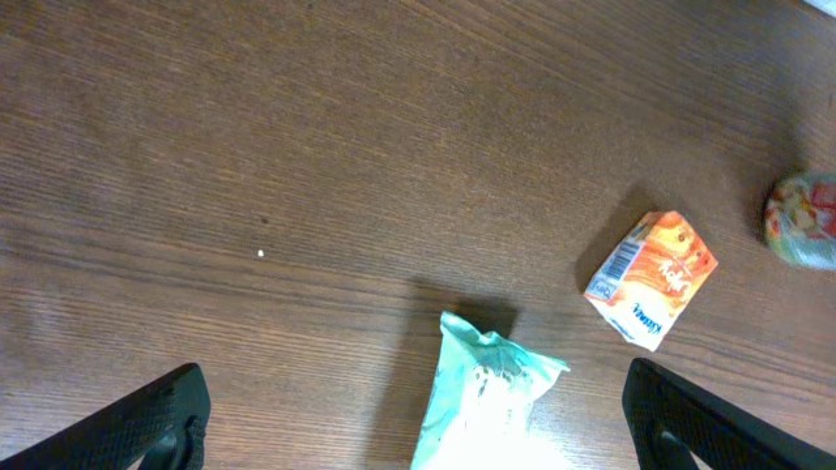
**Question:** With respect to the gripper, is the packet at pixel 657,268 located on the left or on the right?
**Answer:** Right, as far as I can tell.

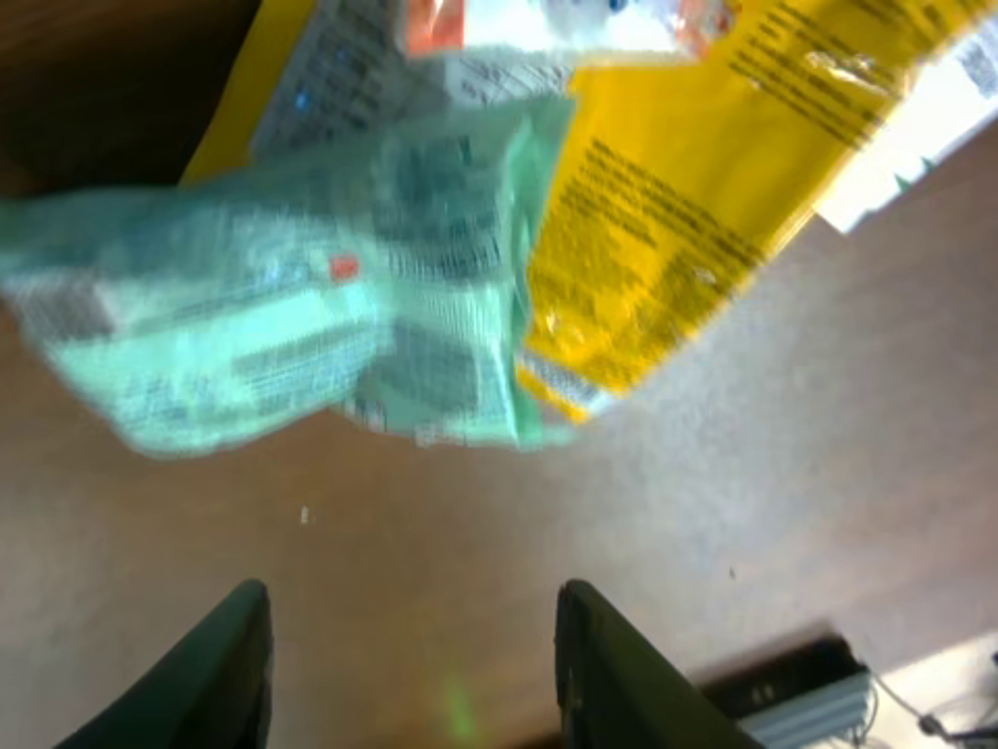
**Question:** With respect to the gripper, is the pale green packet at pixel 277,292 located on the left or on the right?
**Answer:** Left, as far as I can tell.

